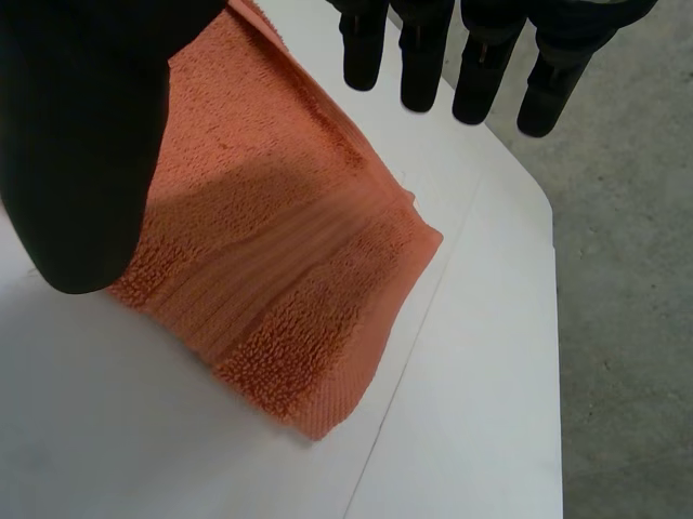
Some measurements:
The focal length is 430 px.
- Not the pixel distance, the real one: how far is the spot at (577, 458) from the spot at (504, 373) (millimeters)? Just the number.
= 777
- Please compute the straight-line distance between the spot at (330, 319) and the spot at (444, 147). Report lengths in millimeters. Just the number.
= 302
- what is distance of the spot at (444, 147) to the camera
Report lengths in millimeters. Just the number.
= 440
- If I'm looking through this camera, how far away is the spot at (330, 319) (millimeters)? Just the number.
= 197
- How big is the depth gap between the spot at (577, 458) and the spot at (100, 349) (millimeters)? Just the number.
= 730
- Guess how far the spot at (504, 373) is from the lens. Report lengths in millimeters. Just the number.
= 277
